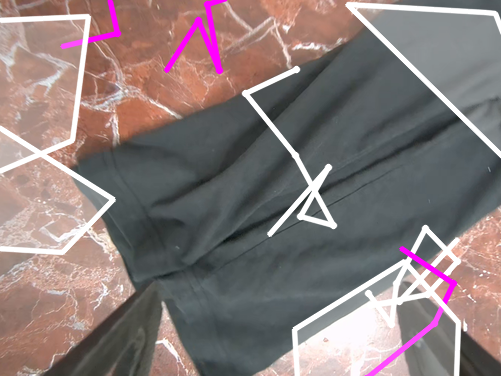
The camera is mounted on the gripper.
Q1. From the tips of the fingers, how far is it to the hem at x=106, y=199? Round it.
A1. 19 cm

